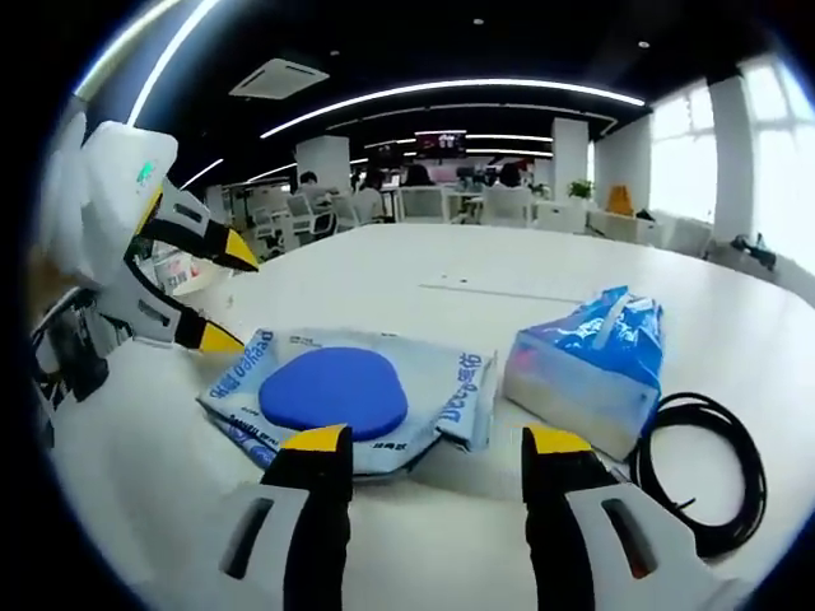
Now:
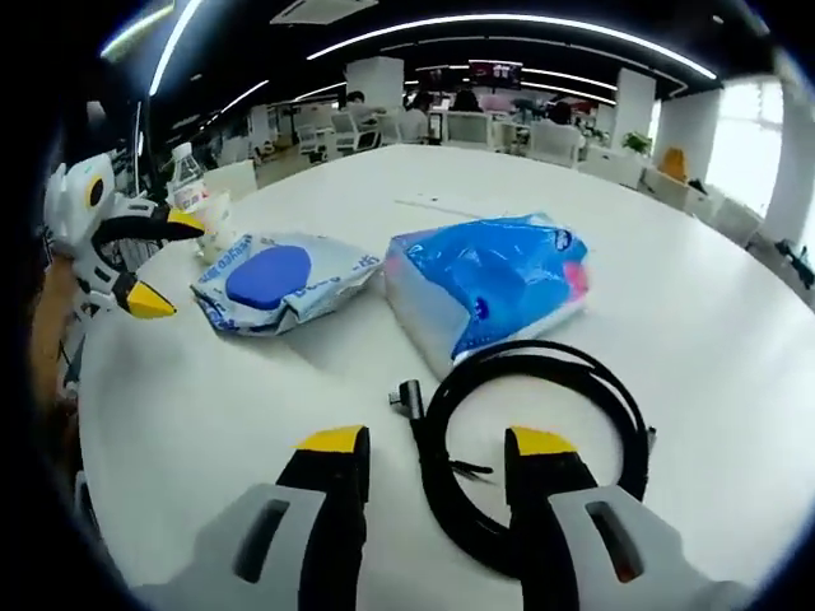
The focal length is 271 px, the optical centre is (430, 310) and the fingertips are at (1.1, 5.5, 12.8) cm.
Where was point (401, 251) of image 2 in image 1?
[547, 344]
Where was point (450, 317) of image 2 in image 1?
[630, 399]
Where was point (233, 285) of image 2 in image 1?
[274, 403]
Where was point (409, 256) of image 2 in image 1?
[564, 349]
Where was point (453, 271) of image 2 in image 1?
[633, 356]
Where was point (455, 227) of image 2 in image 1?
[577, 312]
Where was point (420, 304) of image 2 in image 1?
[588, 397]
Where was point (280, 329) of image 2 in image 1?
[418, 464]
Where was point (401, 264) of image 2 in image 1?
[546, 358]
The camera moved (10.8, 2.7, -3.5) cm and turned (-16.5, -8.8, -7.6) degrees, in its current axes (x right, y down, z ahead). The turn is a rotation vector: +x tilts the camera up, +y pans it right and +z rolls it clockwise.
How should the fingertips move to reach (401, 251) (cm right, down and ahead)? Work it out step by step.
In image 1: (547, 344)
Lens distortion: small
Without the rotation = (547, 344) rotated by (16.5, 8.8, 7.6) degrees = (599, 285)
Parallax in x = 599 - 401 = 198 px
Pixels from centre = 599 - 430 = 169 px
Depth = (focal length * move right - pixels from centre * move ahead) / parallax = (271 * 10.8 - 169 * (-3.5)) / 198 = (2926.8 - (-591.5)) / 198 = 3518.3 / 198 = 17.8 cm
Right of the camera = (x - centre x) * depth / focal length = (401 - 430) * 17.8 / 271 = -1.9 cm
Down from the camera = (y - centre y) * depth / focal length = (251 - 310) * 17.8 / 271 = -3.9 cm
Offset = (right, down, depth) - fingertips = (-1.9, -3.9, 17.8) - (1.1, 5.5, 12.8) = (-3.0, -9.4, 5.0) cm
Would closing now pinch that exact spot? no
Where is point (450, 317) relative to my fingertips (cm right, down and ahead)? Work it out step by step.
In image 1: (630, 399)
Lens distortion: too large to triangulate
Depth ≈ 13.8 cm
Right of the camera = (x - centre x) * depth / focal length = (450 - 430) * 13.8 / 271 = 1.0 cm
Down from the camera = (y - centre y) * depth / focal length = (317 - 310) * 13.8 / 271 = 0.4 cm
Offset = (right, down, depth) - fingertips = (1.0, 0.4, 13.8) - (1.1, 5.5, 12.8) = (-0.1, -5.1, 1.0) cm
Would closing now pinch that exact spot? no
